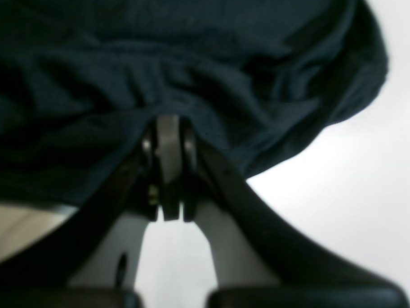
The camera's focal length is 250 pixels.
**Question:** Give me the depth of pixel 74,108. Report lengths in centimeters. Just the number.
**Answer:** 13

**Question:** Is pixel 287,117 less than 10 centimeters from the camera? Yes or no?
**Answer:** no

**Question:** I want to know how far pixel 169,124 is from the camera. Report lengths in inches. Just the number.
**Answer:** 4

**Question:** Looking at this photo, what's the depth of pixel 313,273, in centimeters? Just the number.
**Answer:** 5

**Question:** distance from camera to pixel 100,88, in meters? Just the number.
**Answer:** 0.13

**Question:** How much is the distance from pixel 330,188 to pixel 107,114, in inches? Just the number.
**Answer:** 7

